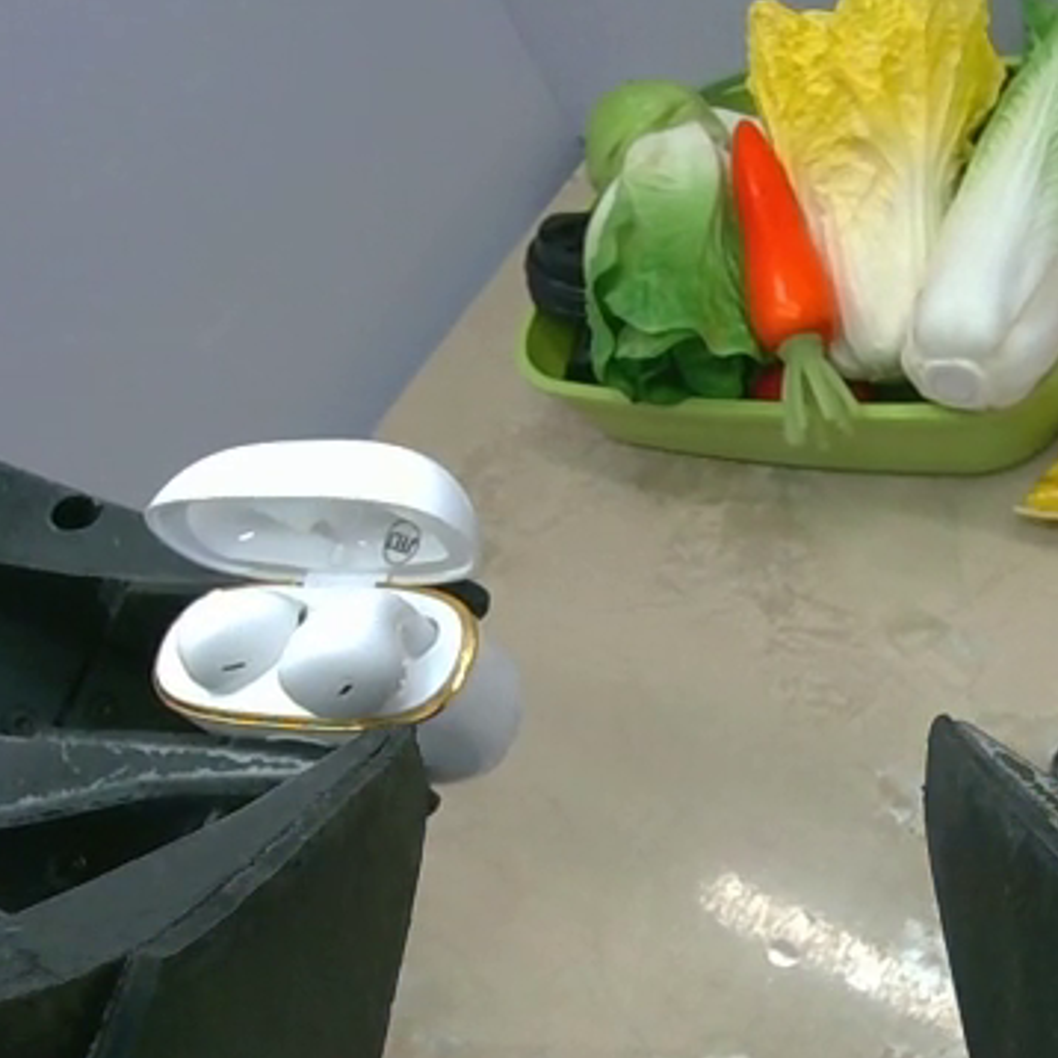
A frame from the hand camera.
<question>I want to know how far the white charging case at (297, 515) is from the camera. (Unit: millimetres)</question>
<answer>165 mm</answer>
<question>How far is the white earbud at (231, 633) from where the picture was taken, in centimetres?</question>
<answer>16.4 cm</answer>
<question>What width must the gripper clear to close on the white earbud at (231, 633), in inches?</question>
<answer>0.6 in</answer>
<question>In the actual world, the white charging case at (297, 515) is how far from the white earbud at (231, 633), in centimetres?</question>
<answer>1.9 cm</answer>
